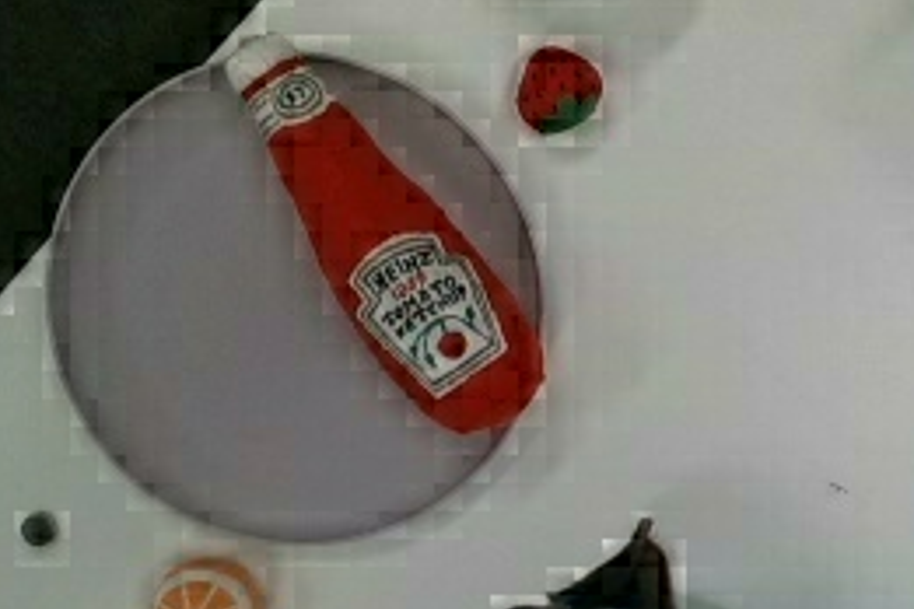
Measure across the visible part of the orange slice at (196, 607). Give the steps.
True span ≈ 5.6 cm
Edges: (155, 607), (264, 607)
Span in the image = 264 − 155 = 109 px
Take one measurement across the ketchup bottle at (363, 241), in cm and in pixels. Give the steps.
True span ≈ 6.1 cm
Edges: (324, 271), (425, 195)
Span in the image = √((425 − 324)² + (271 − 195)²) = 126 px
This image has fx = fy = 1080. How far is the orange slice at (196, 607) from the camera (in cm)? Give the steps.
Depth = focal length × true span ÷ span in the image = 1080 × 5.6 ÷ 109 = 55.5 cm
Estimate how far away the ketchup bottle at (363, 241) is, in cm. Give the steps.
Depth = focal length × true span ÷ span in the image = 1080 × 6.1 ÷ 126 = 52.3 cm
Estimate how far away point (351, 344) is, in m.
0.558
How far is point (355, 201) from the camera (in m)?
0.519
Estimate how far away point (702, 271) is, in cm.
57.1
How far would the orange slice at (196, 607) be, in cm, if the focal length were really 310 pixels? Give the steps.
Depth = focal length × true span ÷ span in the image = 310 × 5.6 ÷ 109 = 15.9 cm
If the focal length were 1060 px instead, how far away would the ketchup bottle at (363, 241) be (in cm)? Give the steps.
Depth = focal length × true span ÷ span in the image = 1060 × 6.1 ÷ 126 = 51.3 cm
